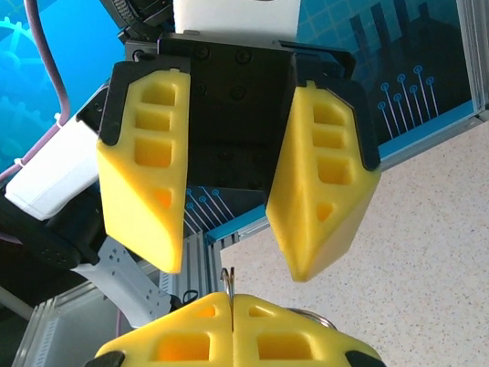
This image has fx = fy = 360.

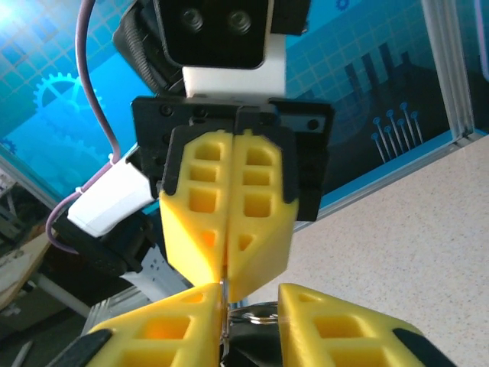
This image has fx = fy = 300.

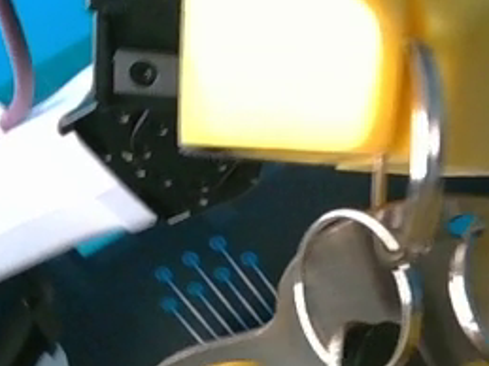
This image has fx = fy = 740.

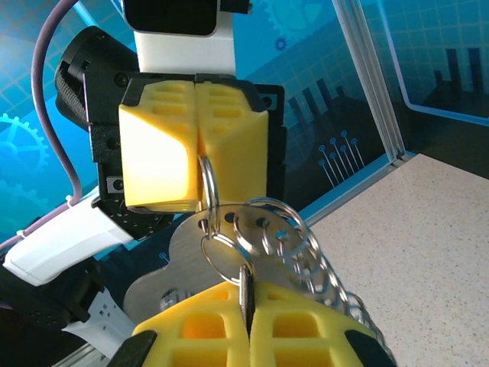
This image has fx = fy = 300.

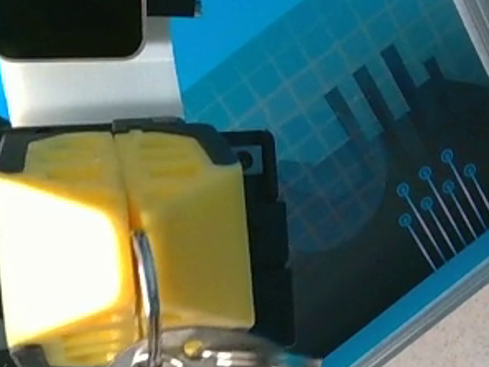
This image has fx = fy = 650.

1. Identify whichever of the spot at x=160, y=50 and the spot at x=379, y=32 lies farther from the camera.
spot at x=379, y=32
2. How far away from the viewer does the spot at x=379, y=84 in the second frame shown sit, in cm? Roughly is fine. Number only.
73
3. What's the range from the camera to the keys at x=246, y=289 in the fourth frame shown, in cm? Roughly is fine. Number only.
8
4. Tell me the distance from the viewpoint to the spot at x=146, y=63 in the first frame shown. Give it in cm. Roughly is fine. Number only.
12
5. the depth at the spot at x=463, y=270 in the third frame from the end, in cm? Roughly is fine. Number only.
9
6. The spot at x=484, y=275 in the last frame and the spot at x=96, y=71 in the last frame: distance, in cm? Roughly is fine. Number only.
77
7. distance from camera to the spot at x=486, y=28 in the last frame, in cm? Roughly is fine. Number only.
81
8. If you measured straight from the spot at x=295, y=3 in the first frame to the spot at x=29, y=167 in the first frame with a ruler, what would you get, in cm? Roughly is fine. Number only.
31
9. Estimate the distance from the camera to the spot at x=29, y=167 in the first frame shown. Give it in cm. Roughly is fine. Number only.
34
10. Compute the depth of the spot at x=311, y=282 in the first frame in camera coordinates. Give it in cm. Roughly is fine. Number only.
67
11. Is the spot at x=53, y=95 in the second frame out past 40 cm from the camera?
Yes
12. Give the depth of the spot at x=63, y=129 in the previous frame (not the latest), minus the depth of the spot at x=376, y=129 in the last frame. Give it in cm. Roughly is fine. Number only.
-18
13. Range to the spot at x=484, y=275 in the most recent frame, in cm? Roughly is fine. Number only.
85
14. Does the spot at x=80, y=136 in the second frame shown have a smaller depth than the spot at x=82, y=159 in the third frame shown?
No
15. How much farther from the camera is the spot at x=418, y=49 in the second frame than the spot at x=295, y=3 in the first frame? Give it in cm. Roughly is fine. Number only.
55
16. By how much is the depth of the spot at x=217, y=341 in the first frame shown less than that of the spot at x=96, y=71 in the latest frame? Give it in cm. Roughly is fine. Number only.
12
